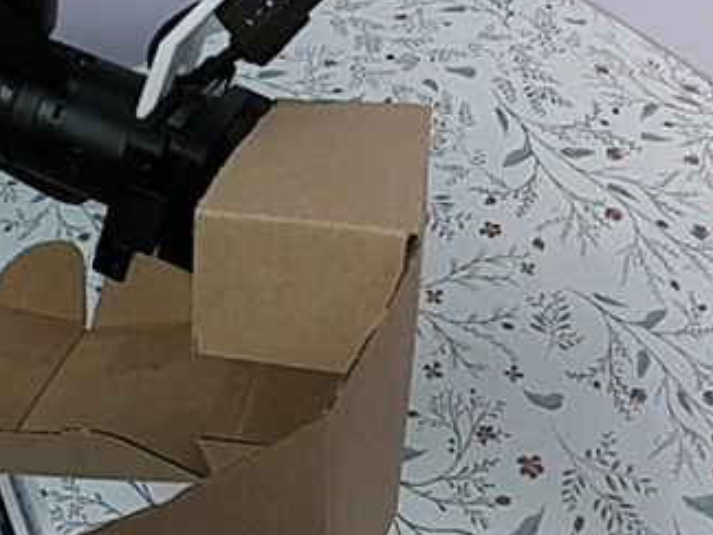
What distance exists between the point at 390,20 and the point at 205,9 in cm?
56.7

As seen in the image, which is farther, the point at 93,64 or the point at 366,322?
the point at 93,64

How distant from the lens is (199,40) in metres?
0.27

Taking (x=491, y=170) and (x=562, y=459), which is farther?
(x=491, y=170)

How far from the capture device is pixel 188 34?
0.830 feet

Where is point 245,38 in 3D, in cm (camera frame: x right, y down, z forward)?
(-3.8, -8.0, 25.3)

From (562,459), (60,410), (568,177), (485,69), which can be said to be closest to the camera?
(60,410)

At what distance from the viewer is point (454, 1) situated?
802 mm

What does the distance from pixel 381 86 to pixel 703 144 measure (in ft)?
1.01

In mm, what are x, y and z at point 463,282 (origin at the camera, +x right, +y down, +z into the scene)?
(78, 11, 548)

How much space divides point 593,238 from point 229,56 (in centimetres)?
38.4

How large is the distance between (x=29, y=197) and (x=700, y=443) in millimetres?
579

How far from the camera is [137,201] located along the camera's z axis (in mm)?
255

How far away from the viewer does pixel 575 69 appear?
2.342 ft

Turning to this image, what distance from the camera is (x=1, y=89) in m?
0.26

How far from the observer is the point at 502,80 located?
704 mm

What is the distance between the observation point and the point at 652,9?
72.8cm

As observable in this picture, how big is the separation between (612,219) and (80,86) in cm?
44.3

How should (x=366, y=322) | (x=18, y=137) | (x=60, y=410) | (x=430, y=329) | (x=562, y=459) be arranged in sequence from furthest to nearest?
(x=430, y=329) > (x=562, y=459) > (x=60, y=410) > (x=18, y=137) > (x=366, y=322)

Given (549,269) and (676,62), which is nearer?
(549,269)

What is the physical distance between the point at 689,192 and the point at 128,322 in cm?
47.9

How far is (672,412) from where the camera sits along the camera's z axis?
0.47 metres

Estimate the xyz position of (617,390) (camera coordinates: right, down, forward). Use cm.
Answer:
(17.8, 8.2, 48.5)
